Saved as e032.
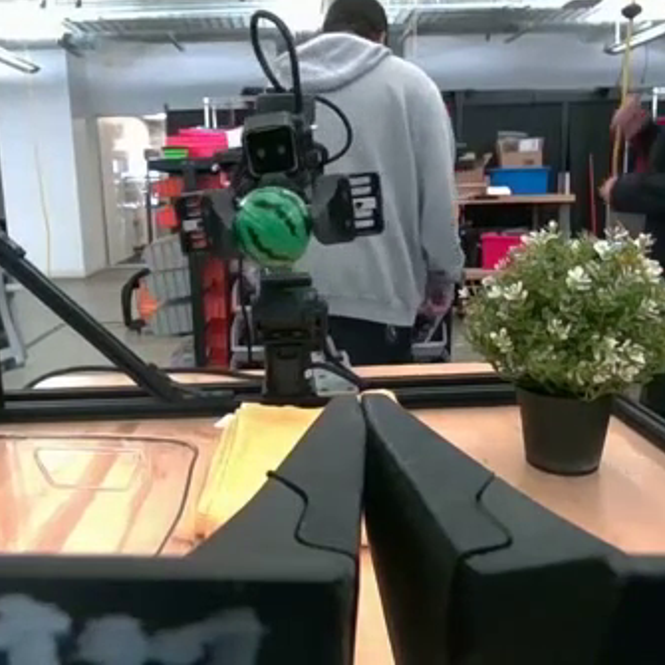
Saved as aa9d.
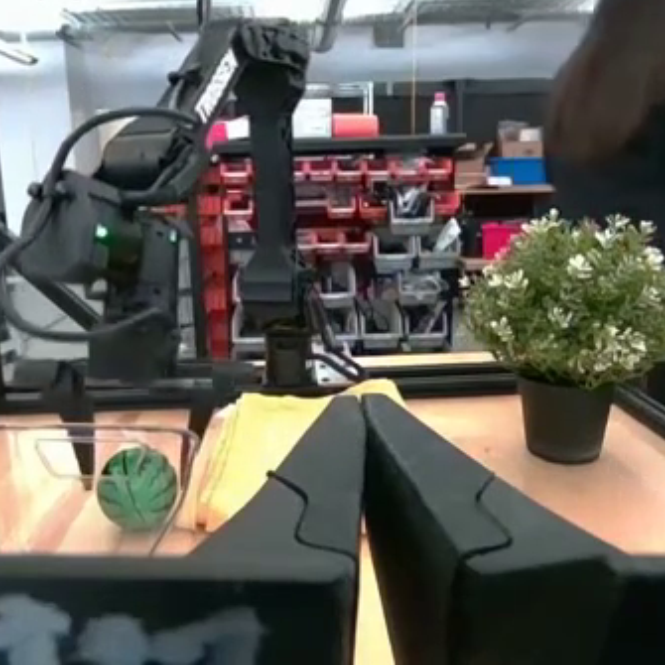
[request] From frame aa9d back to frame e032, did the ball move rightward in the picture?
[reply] yes
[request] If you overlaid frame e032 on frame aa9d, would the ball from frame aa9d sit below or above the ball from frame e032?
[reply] below
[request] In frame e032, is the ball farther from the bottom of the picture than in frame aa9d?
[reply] yes
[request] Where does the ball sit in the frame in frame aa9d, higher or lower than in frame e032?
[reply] lower
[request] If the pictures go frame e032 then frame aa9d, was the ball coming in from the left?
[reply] no
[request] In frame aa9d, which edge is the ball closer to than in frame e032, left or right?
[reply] left
